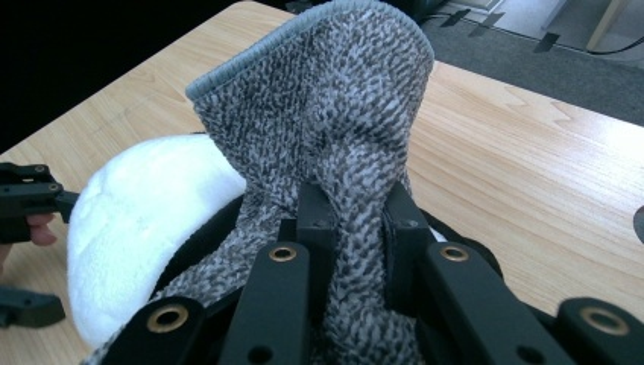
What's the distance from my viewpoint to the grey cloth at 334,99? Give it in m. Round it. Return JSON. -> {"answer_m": 0.09}
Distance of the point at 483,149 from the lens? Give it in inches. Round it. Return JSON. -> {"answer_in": 11}
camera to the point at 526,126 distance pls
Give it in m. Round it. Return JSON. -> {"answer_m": 0.28}
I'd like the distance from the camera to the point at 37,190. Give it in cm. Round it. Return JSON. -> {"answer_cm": 22}
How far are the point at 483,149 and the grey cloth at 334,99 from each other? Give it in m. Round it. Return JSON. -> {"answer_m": 0.23}
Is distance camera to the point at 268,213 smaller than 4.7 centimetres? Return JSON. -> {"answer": false}
